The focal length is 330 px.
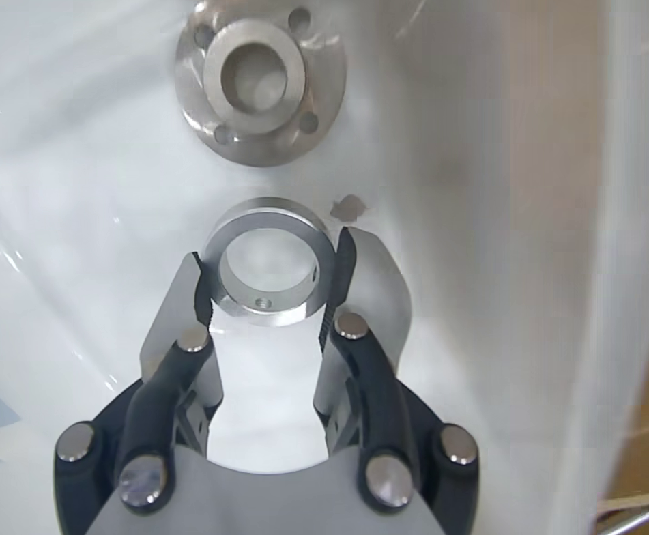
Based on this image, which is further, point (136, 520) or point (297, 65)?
point (297, 65)

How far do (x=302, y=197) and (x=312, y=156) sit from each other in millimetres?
17

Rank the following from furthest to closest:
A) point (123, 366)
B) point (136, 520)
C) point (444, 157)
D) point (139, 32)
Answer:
point (123, 366)
point (444, 157)
point (139, 32)
point (136, 520)

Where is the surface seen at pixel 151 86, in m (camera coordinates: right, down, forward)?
(-0.061, -0.064, 0.103)

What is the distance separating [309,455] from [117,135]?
21.3cm

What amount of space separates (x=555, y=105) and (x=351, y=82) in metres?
0.075

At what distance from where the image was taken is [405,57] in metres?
0.110

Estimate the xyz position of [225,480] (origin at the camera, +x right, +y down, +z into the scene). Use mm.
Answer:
(-17, 37, 59)

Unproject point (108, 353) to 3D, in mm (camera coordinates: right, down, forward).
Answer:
(-111, 45, 162)

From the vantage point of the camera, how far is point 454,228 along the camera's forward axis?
5.69 inches

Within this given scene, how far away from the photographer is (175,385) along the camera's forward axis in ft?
0.240

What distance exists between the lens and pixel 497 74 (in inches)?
4.40

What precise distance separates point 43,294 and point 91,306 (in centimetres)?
2.3

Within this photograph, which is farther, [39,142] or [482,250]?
[482,250]

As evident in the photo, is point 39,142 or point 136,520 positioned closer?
point 136,520

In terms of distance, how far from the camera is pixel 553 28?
103mm

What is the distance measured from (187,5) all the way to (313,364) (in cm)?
16.7

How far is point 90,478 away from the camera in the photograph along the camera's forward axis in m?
0.060

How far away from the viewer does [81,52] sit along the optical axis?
94 mm

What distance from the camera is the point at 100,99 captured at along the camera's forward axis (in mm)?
102

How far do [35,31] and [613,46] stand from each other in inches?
7.89

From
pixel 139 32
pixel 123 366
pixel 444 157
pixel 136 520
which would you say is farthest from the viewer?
pixel 123 366

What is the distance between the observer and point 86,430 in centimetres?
6.5
